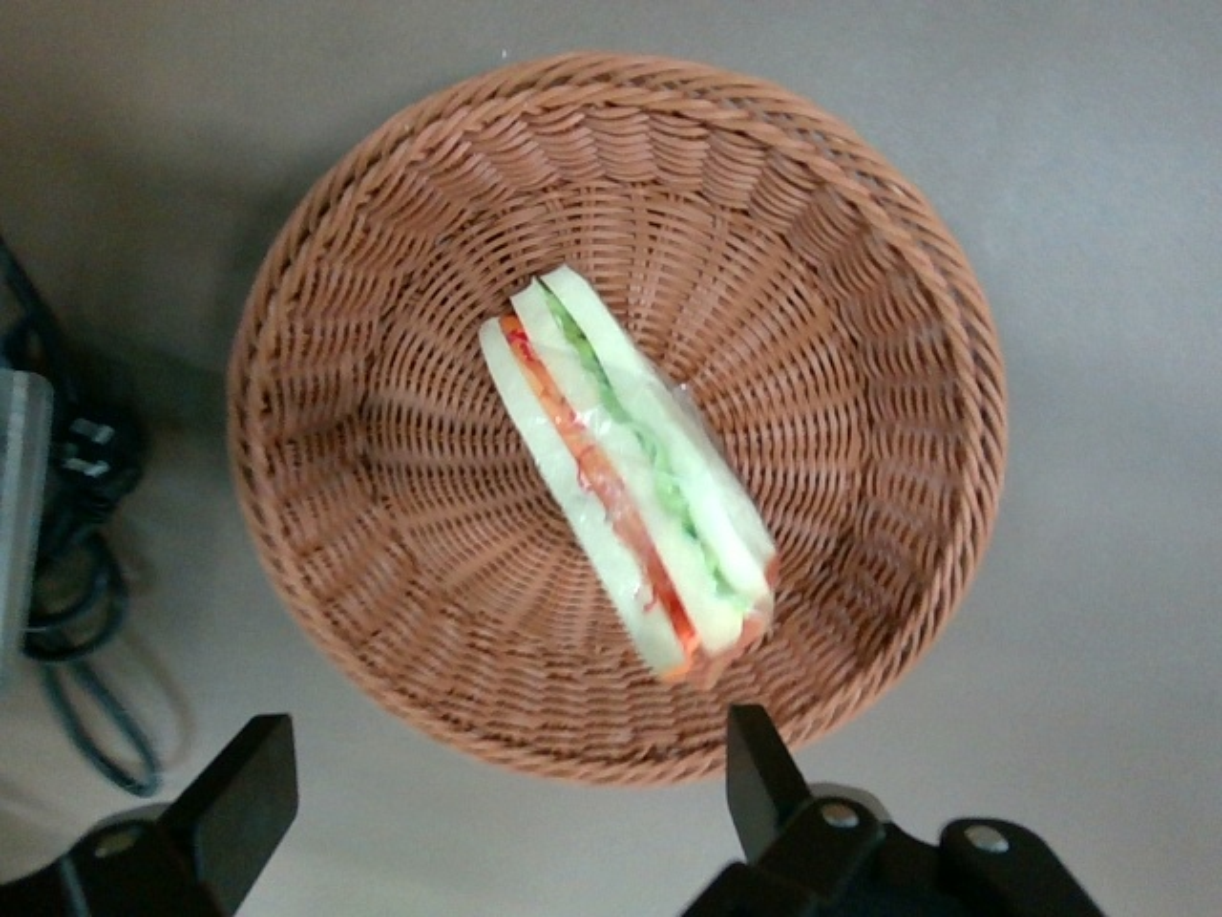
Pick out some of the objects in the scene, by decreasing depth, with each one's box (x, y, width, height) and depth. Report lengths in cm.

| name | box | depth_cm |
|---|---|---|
| brown wicker basket | [229, 53, 775, 730] | 30.2 |
| wrapped sandwich | [479, 267, 296, 419] | 22.4 |

